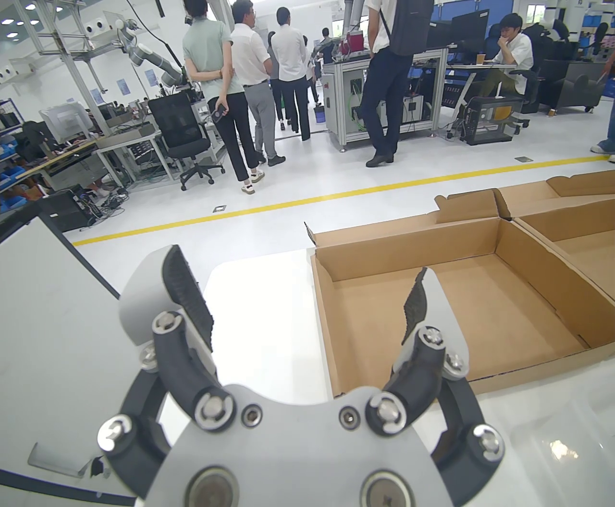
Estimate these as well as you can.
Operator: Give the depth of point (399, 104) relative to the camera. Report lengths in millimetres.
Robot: The camera is 2047 mm from point (399, 104).
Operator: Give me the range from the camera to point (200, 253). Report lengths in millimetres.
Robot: Somewhere near 1808 mm.
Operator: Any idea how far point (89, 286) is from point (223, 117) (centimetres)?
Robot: Best guess: 211.8 cm.
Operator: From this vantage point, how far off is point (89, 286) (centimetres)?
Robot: 46.5 cm from the camera.
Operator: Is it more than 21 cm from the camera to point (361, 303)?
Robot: yep
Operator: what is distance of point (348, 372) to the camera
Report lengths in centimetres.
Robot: Close to 24.9 cm.
